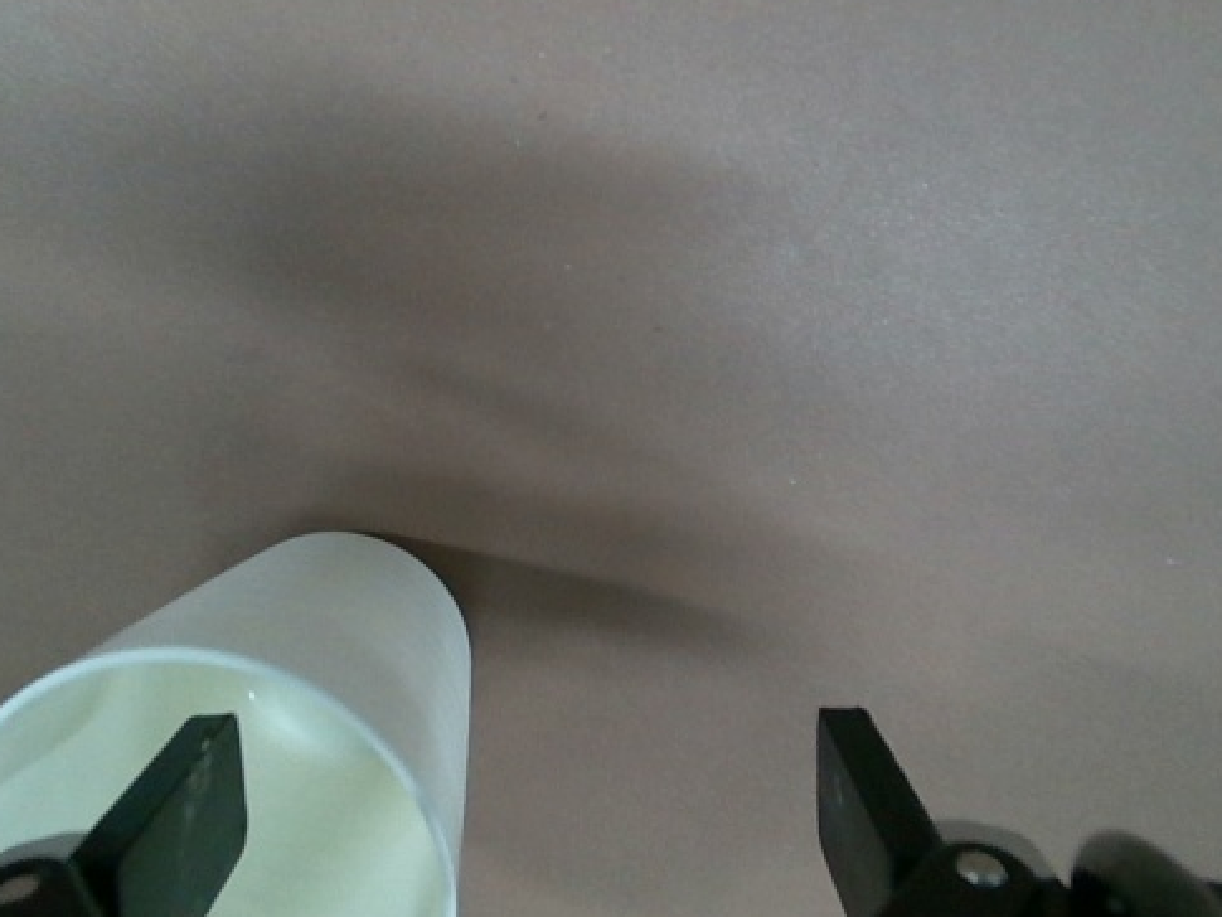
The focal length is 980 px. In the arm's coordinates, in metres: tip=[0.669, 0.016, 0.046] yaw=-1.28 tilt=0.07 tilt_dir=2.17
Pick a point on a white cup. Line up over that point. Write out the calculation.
White cup: at (331, 643)
Where the gripper would land: (556, 612)
Offset right in the image ≈ -0.028 m
Offset up in the image ≈ 0.020 m, after correcting for the viewing angle (in raw pixels, the point is below the landing spot)
Image right, in the arm's axes = (cos(yaw), sin(yaw)) = (cos(-1.28), sin(-1.28)) = (0.287, -0.958)
Image up, in the arm's axes = (-sin(yaw), cos(yaw)) = (0.958, 0.287)
Move = offset right × image right + offset up × image up = -0.028 × (0.287, -0.958) + 0.020 × (0.958, 0.287) = (0.011, 0.033) m
Goal = tip + move = (0.669, 0.016) + (0.011, 0.033) = (0.680, 0.049) m
Length of the move = √(0.011² + 0.033²) = 0.035 m
Lined up before moving (within 0.02 m)? 0.035 ≥ 0.02, so no
